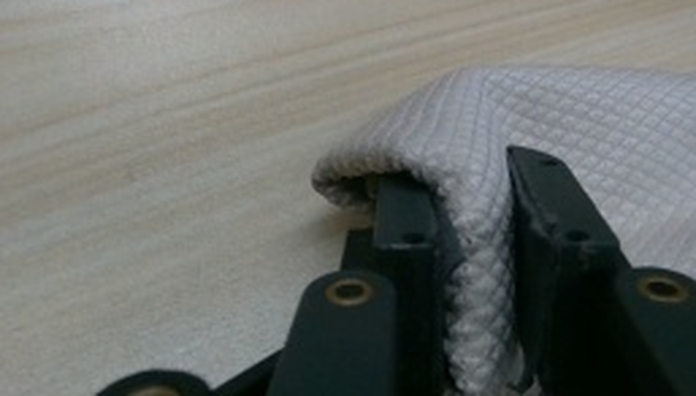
- If I'm looking through this camera, how far away is the cloth at column 664, row 188 (centimetres)?
- 10.5 cm
- Any idea how far the surface at column 274, row 253 is from the surface at column 199, row 166 (centimetres)?
- 2.5 cm
- How far is the surface at column 58, row 172 located from the surface at column 418, row 82 (centimetres)?
- 7.7 cm
